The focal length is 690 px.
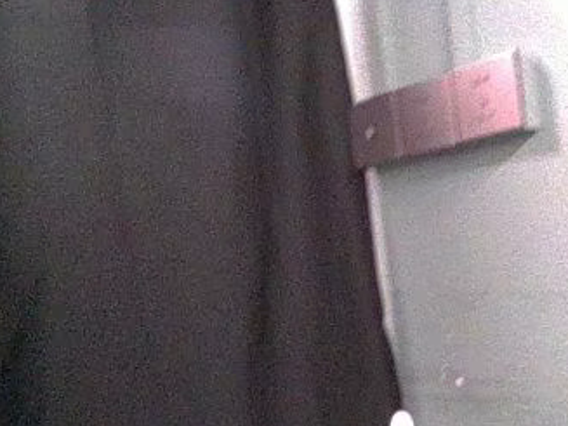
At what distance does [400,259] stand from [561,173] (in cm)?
26.5

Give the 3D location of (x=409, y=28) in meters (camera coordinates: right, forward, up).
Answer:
(0.164, 0.899, 0.240)

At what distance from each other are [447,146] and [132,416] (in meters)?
0.502

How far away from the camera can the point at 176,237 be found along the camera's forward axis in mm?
864

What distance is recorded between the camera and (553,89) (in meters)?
0.746

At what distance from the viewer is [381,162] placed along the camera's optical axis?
900mm

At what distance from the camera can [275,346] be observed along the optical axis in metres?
0.895

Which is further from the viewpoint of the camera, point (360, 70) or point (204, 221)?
point (360, 70)

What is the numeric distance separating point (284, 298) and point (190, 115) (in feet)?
0.854

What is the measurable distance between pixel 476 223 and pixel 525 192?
0.255ft

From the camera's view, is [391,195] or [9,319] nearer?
[9,319]

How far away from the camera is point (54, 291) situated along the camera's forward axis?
2.641 ft

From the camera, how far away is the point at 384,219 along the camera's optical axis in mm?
948

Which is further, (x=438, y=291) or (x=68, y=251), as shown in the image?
(x=438, y=291)

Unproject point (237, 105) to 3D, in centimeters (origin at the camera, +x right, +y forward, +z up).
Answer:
(-5.8, 89.9, 13.7)

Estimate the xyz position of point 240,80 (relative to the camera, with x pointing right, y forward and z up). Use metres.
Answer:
(-0.053, 0.903, 0.168)

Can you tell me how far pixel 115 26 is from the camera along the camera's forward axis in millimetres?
851

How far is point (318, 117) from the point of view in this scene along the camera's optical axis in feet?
3.059

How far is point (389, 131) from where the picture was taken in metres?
0.884

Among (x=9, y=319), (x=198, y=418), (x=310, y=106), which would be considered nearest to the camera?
(x=9, y=319)

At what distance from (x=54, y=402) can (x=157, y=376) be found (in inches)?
4.69

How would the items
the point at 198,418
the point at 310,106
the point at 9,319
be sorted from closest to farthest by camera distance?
the point at 9,319 < the point at 198,418 < the point at 310,106

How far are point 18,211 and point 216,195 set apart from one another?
228 millimetres
